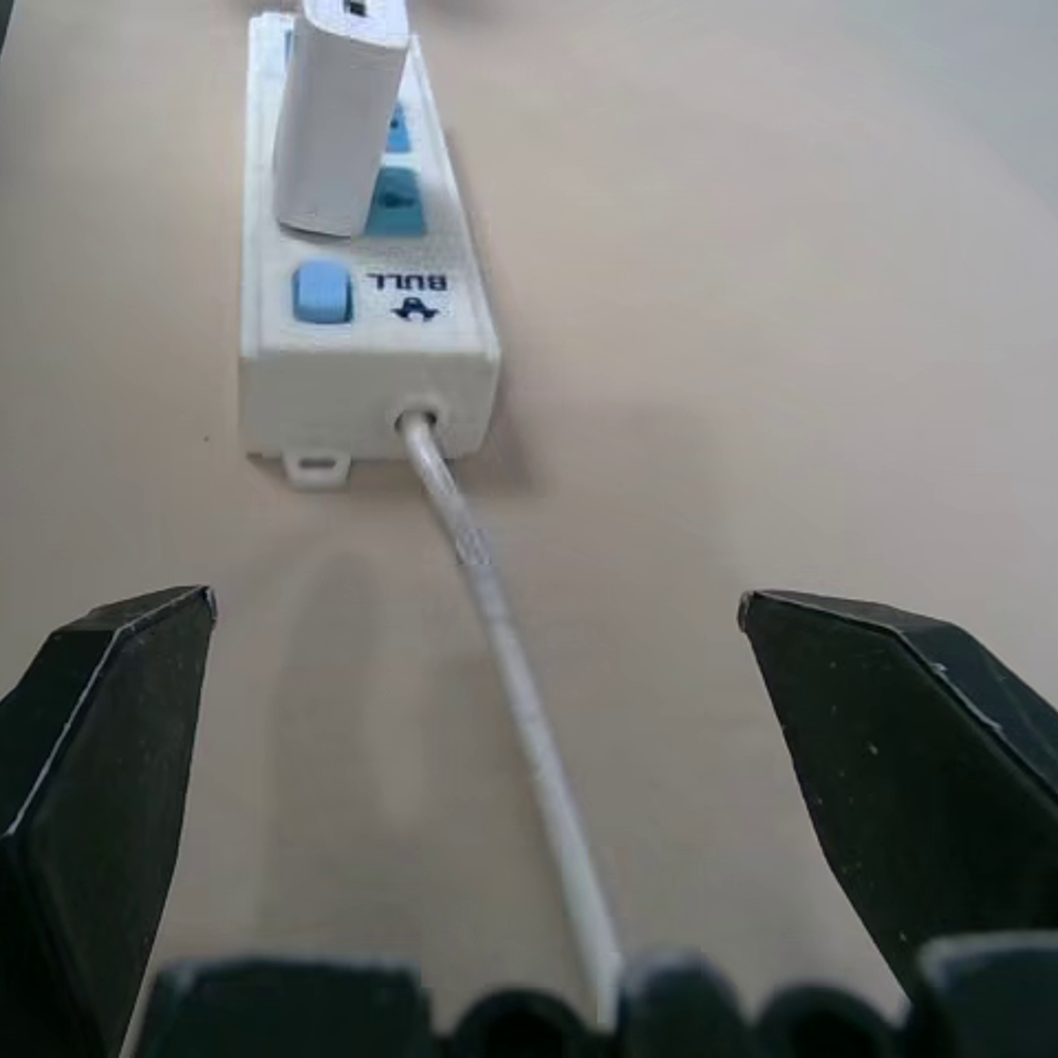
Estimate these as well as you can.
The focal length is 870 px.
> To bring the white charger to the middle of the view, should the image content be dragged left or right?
right
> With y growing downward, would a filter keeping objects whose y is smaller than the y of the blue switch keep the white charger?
yes
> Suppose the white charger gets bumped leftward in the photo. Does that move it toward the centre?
no
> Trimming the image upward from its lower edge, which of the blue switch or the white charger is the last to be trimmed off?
the white charger
